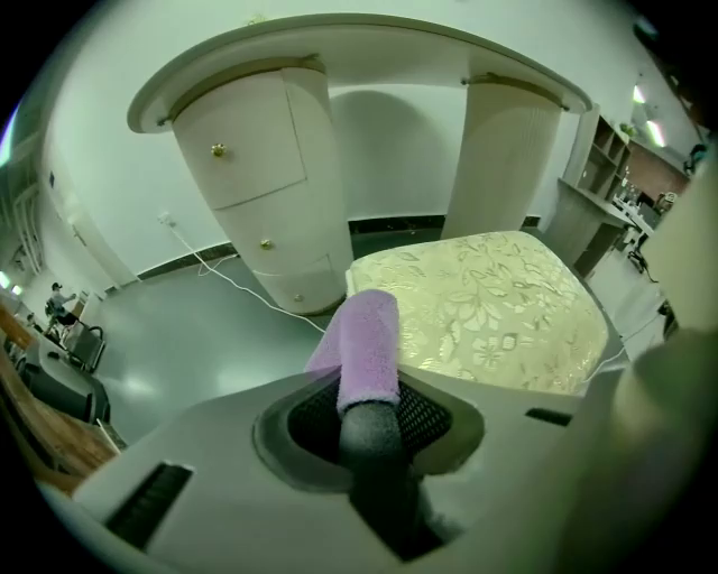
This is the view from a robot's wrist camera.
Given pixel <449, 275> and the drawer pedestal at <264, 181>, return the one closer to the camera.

Pixel <449, 275>.

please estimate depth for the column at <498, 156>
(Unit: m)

Maybe 0.304 m.

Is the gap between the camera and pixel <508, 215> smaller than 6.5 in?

Nope.

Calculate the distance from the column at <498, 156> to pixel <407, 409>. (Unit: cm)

Estimated: 57.0 cm.

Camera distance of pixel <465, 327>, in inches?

Approximately 5.3 in.

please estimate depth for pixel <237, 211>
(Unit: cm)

Somewhere near 29.8 cm.

